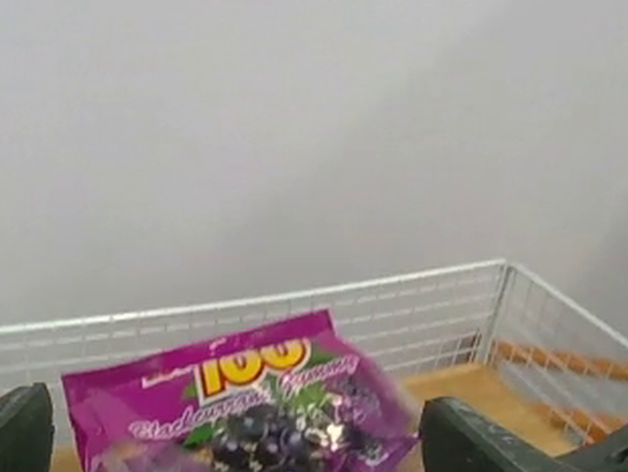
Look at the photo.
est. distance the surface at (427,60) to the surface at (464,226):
0.154 m
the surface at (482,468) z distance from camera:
0.115 m
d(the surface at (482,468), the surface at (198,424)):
0.209 m
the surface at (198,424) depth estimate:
0.307 m
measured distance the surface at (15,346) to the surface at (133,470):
0.103 m
